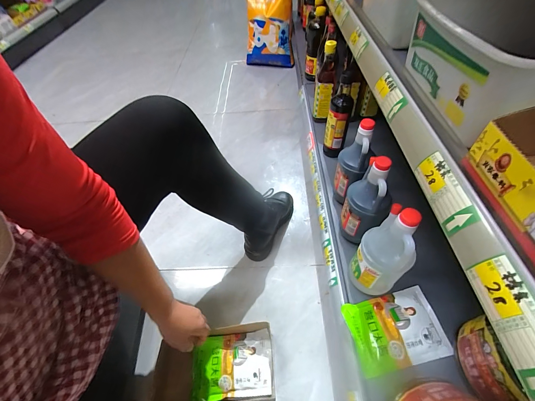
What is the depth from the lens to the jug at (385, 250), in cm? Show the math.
Edge pixels: (421, 213), (352, 284)
True size across the line of sight ≈ 17.3 cm
Apparent size = √((421 - 352)² + (284 - 213)²) = 99 px
Focal length ≈ 260 px
Depth = focal length · true size / apparent size = 260 · 17.3 / 99 = 45.4 cm
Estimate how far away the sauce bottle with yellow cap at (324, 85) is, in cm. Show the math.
Edge pixels: (330, 39), (322, 122)
True size across the line of sight ≈ 26.0 cm
Apparent size = √((330 - 322)² + (122 - 39)²) = 83 px
Depth = focal length · true size / apparent size = 260 · 26.0 / 83 = 81.4 cm
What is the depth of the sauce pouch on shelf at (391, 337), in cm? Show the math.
Edge pixels: (353, 342), (438, 318)
True size across the line of sight ≈ 16.1 cm
Apparent size = √((438 - 353)² + (342 - 318)²) = 88 px
Depth = focal length · true size / apparent size = 260 · 16.1 / 88 = 47.6 cm
